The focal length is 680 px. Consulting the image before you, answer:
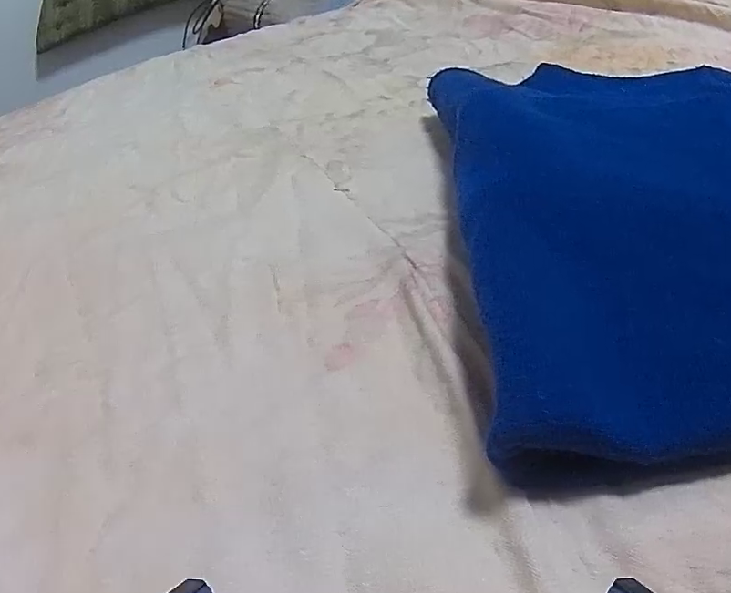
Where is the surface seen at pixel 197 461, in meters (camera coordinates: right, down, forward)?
(-0.054, 0.051, 0.208)

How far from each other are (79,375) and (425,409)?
0.142 meters

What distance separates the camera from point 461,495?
17.9cm

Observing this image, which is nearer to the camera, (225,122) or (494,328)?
(494,328)

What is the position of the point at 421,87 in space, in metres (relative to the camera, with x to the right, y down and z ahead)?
(0.036, -0.144, 0.453)

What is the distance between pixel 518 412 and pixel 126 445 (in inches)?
5.28

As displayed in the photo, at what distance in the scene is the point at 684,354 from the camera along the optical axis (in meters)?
0.176

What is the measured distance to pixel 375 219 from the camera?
0.314 meters

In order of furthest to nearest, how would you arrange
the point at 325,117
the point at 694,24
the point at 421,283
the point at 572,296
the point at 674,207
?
the point at 694,24 → the point at 325,117 → the point at 421,283 → the point at 674,207 → the point at 572,296

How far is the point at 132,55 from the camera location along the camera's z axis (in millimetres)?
1394

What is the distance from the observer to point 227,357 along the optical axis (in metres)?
0.248

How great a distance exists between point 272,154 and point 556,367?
0.884 ft

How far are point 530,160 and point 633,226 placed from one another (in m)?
0.055

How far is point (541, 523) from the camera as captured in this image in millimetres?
165

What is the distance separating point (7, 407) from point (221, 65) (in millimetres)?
443

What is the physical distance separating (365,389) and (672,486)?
0.334 feet

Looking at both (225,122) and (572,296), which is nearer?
(572,296)

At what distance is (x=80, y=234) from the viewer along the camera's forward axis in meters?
0.366

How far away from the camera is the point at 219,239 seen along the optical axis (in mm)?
326

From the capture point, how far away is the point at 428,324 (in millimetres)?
242

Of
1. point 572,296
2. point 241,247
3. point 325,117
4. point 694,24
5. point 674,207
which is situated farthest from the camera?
point 694,24

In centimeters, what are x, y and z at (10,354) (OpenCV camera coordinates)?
(-16.2, 2.0, 28.1)
